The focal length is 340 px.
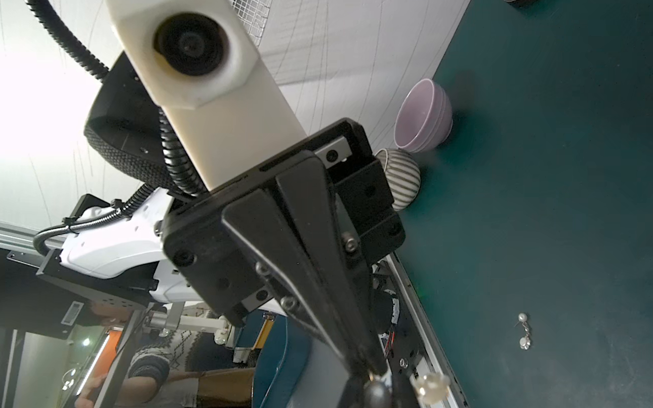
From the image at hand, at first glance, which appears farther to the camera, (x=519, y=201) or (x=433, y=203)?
(x=433, y=203)

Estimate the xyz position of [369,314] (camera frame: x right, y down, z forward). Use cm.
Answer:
(1.5, 3.5, 11.4)

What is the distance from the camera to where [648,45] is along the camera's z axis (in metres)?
0.280

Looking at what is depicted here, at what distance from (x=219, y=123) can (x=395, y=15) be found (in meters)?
0.561

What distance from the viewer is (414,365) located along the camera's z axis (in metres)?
0.429

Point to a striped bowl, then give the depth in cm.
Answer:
(401, 175), 52.8 cm

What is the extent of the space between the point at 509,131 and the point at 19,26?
0.719 meters

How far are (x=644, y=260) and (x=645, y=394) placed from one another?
0.293 ft

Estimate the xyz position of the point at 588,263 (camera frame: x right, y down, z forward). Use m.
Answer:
(0.230, 0.049, 0.273)

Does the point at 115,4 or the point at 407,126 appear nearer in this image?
the point at 115,4

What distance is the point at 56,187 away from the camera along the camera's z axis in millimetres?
698

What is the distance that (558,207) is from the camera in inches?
12.41

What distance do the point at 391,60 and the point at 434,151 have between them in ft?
0.627

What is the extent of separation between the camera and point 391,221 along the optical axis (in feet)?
0.551

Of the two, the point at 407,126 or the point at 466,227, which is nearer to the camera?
the point at 466,227

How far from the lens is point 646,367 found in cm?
21.6

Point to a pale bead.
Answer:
(431,388)

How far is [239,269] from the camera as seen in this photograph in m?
0.158

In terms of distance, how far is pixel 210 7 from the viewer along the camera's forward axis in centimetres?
10.9
